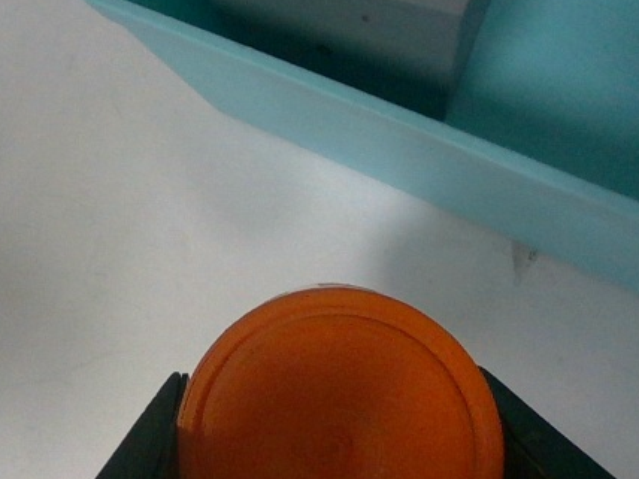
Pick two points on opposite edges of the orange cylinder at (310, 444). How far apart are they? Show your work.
Actual span: about 4.5 cm
Endpoints: (178, 444), (502, 444)
Apparent span = 502 - 178 = 324 px
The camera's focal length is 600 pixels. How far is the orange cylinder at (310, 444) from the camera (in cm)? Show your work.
Depth = focal length * actual span / apparent span = 600 * 4.5 / 324 = 8.3 cm
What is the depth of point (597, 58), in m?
0.23
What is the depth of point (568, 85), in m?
0.23
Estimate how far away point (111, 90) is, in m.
0.28
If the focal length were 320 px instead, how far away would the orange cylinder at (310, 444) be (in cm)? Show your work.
Depth = focal length * actual span / apparent span = 320 * 4.5 / 324 = 4.4 cm
